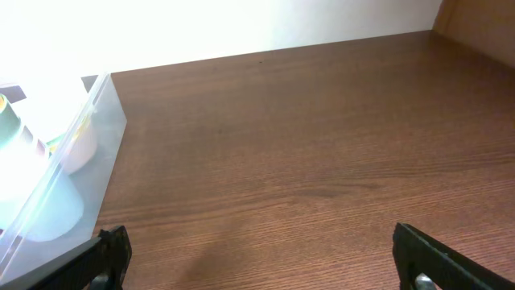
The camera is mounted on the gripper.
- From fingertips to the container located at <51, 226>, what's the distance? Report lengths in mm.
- 205 mm in a straight line.
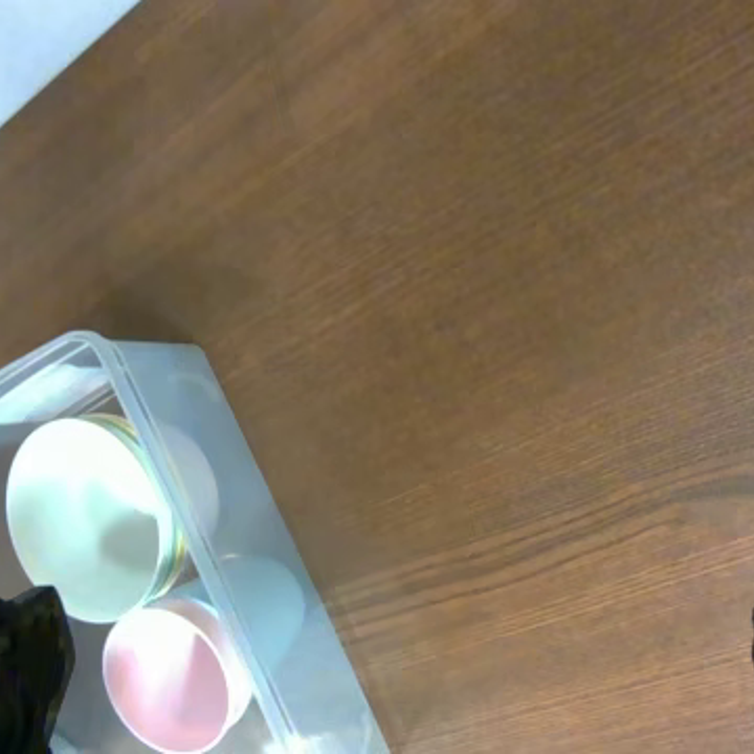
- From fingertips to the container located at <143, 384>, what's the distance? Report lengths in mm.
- 296 mm in a straight line.
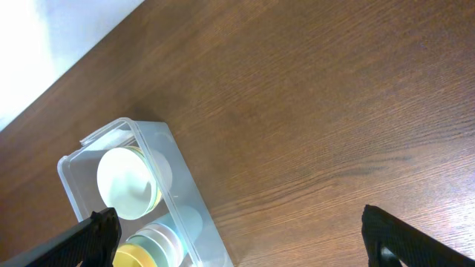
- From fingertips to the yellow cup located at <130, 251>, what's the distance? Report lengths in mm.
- 258 mm in a straight line.
